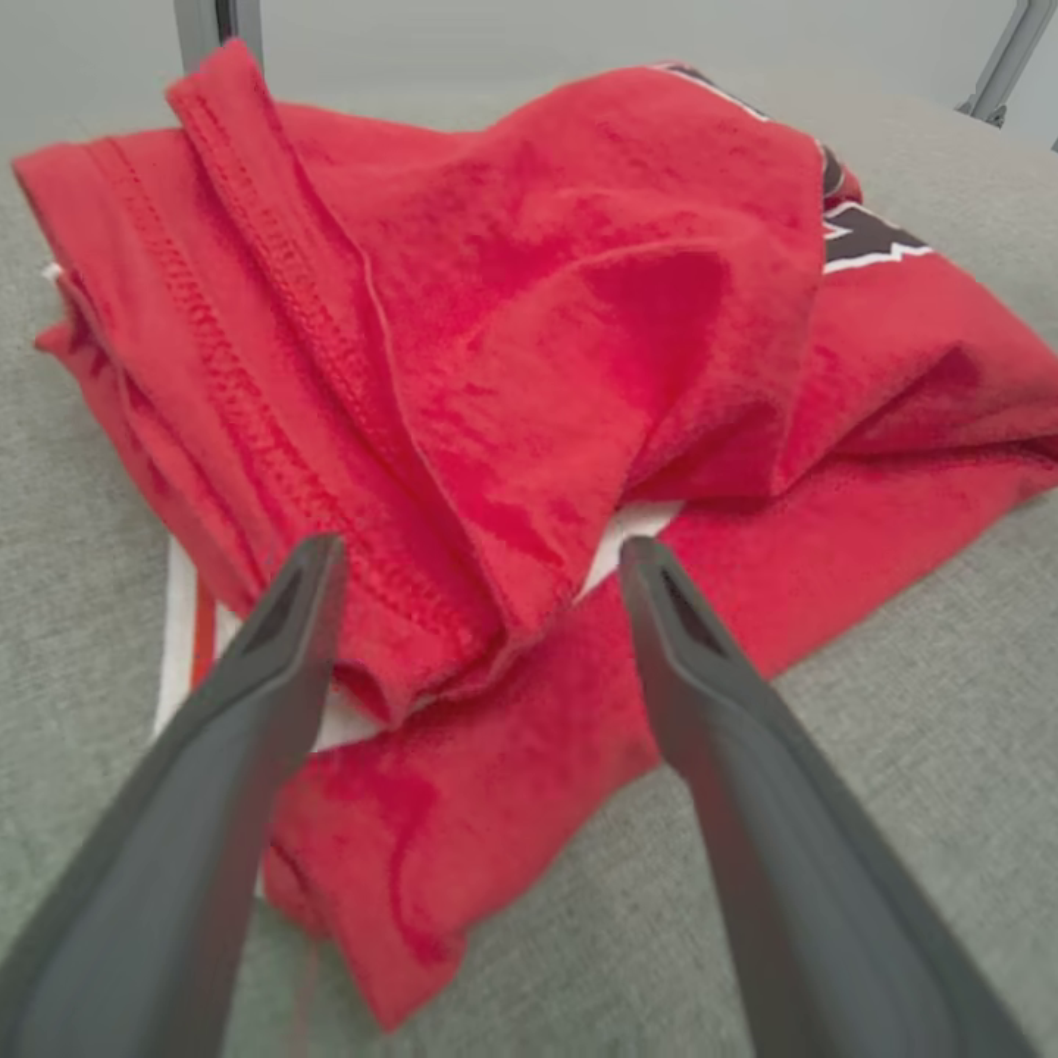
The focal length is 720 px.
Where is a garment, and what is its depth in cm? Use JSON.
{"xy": [537, 324], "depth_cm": 13.9}
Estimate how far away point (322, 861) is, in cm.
9.9
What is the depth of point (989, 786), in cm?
13.7
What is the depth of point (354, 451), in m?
0.12
